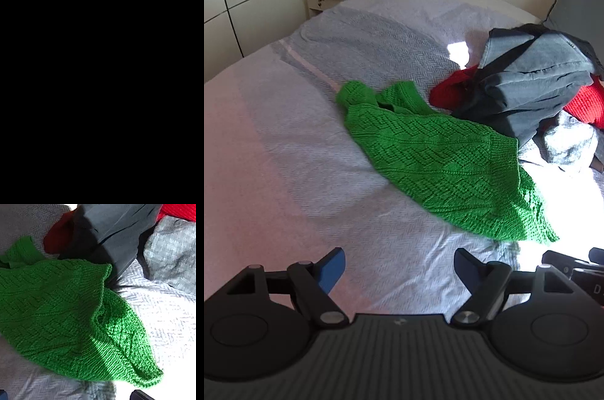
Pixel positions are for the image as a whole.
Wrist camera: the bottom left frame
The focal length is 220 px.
Tell me how far into the scene the green knit sweater near <64, 317> sits, measured from the camera.
14.5 inches
Now determine: the spot at pixel <69, 206> or the spot at pixel <64, 346>, which is farther from the camera?
the spot at pixel <69, 206>
Could you estimate how far the spot at pixel <128, 242> is from the camera?
15.0 inches
How far from the green knit sweater near <64, 317> is the spot at pixel <145, 271>?
6.2 inches
hey which is further back, the spot at pixel <80, 303> or the spot at pixel <70, 367>
the spot at pixel <80, 303>
please estimate depth for the spot at pixel <36, 314>
15.5 inches
